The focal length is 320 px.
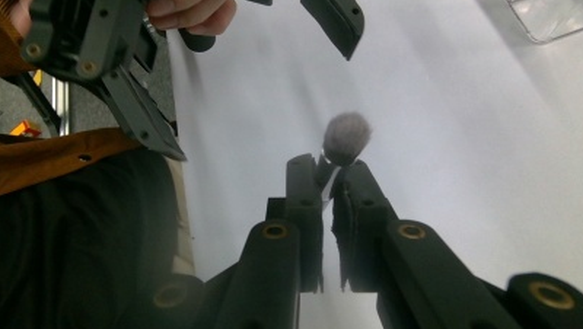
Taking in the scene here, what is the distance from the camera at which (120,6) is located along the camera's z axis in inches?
5.07

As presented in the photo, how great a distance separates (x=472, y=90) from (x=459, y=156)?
0.176 feet

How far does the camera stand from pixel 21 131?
4.070ft

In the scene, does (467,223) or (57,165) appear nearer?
(467,223)

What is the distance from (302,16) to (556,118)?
0.219 m

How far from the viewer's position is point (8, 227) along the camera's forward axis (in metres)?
0.304

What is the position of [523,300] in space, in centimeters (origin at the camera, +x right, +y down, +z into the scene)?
(3.9, 2.3, 5.2)

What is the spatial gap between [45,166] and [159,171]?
0.389 ft

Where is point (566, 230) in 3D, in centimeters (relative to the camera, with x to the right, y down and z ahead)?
(17.4, 4.2, 19.8)

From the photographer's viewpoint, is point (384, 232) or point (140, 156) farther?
point (140, 156)

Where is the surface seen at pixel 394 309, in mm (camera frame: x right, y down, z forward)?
(22, 31, 68)

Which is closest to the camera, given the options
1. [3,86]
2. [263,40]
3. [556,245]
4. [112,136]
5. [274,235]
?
[274,235]

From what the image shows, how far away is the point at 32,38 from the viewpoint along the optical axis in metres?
0.125

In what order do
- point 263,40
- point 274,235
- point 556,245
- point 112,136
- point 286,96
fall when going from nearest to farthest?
1. point 274,235
2. point 556,245
3. point 286,96
4. point 263,40
5. point 112,136

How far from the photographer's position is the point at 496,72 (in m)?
0.236

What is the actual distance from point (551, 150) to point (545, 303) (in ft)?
0.701

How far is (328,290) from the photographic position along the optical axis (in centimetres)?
22.3

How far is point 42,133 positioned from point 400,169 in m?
1.497

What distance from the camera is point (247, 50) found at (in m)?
0.300

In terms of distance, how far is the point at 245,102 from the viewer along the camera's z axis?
0.284 meters

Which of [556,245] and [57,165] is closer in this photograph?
[556,245]

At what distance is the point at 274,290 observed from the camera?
0.054 meters
